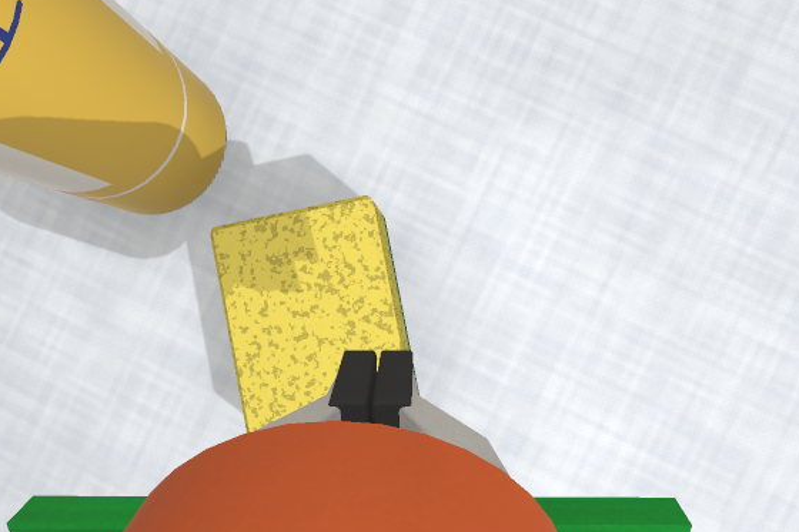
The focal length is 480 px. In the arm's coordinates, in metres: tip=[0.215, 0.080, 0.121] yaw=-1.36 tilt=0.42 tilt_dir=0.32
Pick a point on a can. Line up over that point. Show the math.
Can: pixel (79, 90)
Where the gripper would land: (399, 361)
Gap right in the picture: about -0.082 m
Gap up in the picture: about 0.077 m
Picture right, in the arm's axes = (cos(yaw), sin(yaw)) = (cos(-1.36), sin(-1.36)) = (0.209, -0.978)
Picture up, in the arm's axes = (-sin(yaw), cos(yaw)) = (0.978, 0.209)
Move = gap right * picture right + gap up * picture up = -0.082 * (0.209, -0.978) + 0.077 * (0.978, 0.209) = (0.058, 0.096) m
Target = tip + move = (0.215, 0.080) + (0.058, 0.096) = (0.273, 0.176) m
Length of the move = sqrt(0.058^2 + 0.096^2) = 0.112 m
Already lined up (within 0.02 m)? 0.112 >= 0.02, so no
